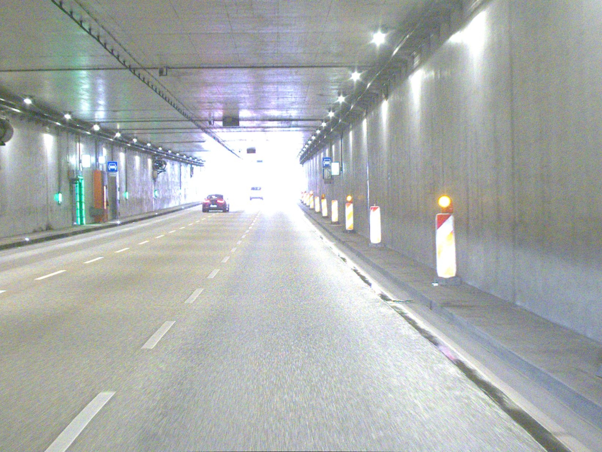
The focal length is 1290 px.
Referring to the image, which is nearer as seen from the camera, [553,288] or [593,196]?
[593,196]

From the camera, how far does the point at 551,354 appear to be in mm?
11828

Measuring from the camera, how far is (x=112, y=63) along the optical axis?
3460 centimetres

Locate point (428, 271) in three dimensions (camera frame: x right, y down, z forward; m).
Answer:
(2.44, 0.87, 24.71)

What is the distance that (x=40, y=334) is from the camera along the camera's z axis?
14.4 m

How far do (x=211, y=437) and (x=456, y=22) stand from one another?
51.4ft

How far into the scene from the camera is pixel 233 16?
26.1 metres

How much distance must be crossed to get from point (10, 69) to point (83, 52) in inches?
169

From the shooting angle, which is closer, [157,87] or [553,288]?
[553,288]

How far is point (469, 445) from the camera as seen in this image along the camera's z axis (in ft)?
26.7

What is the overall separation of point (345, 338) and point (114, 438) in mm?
6312

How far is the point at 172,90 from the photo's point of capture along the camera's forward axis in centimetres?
4409

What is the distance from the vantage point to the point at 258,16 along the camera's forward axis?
26.1 meters

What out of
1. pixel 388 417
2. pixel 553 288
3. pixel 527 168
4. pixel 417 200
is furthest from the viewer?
pixel 417 200

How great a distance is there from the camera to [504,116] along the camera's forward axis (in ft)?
60.1

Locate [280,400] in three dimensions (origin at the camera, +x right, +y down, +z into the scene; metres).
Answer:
(-0.16, 1.33, 9.94)

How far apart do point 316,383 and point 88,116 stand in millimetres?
49495

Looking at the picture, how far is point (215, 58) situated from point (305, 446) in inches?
1047

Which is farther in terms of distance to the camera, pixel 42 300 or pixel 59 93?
pixel 59 93

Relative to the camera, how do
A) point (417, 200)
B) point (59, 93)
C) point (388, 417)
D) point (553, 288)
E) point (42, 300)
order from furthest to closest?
point (59, 93)
point (417, 200)
point (42, 300)
point (553, 288)
point (388, 417)

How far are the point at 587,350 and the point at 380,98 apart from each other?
2919cm

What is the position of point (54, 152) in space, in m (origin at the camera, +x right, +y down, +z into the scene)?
(-9.91, -2.92, 51.75)

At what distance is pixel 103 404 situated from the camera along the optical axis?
9571 mm
